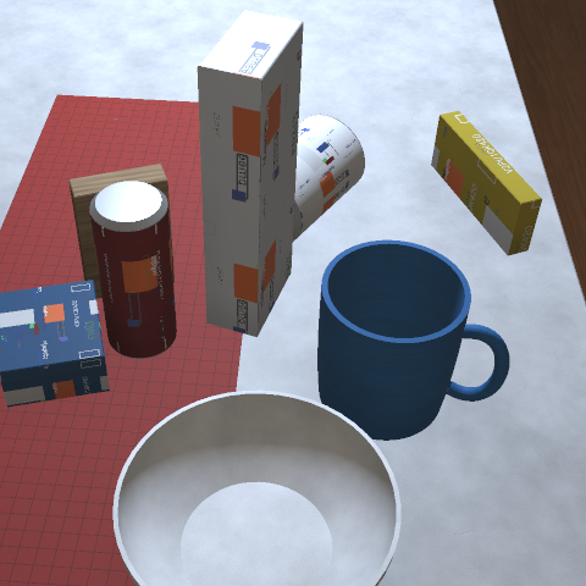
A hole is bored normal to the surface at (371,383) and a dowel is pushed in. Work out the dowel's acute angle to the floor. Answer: 1 deg
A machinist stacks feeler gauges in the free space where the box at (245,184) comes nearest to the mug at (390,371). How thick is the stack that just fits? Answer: 5.6 cm
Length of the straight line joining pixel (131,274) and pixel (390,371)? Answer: 18.9 cm
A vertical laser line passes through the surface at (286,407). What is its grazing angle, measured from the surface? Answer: 9 deg
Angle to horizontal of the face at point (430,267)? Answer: 90 deg
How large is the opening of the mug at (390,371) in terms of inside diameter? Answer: 9.1 cm
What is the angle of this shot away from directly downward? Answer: 46 deg
